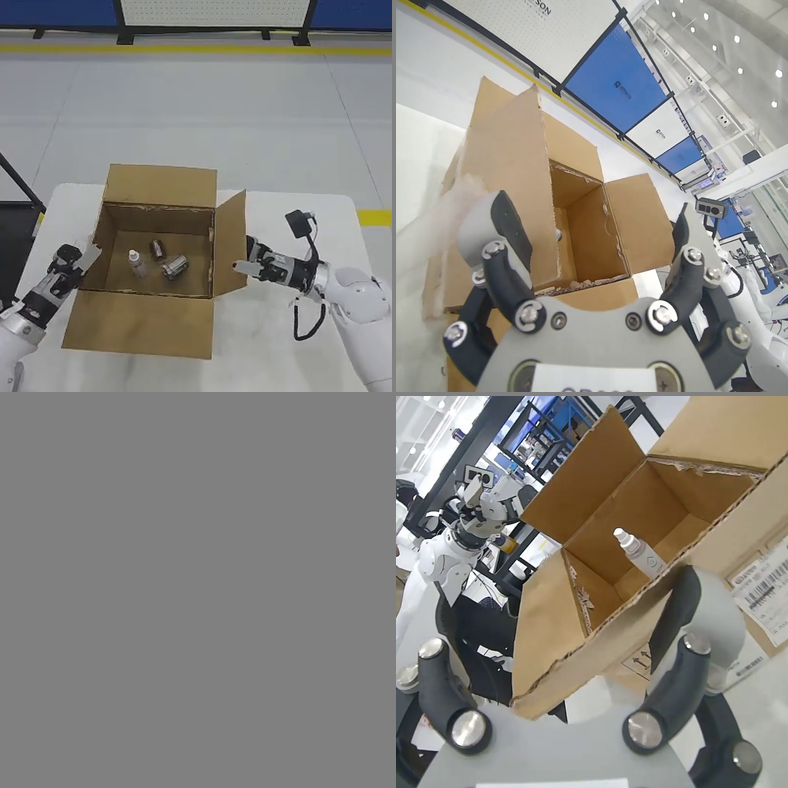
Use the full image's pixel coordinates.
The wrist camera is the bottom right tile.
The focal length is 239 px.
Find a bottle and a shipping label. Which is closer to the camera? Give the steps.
Bottle: pixel (635, 555), depth ~ 38.4 cm
Shipping label: pixel (786, 588), depth ~ 20.5 cm
Compare the depths: 20.5 < 38.4
Closer to the camera: shipping label
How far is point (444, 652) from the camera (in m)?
0.077
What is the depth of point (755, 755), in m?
0.063
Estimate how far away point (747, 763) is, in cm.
6.2
